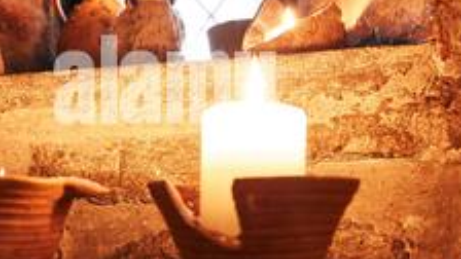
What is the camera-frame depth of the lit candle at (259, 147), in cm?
57.6
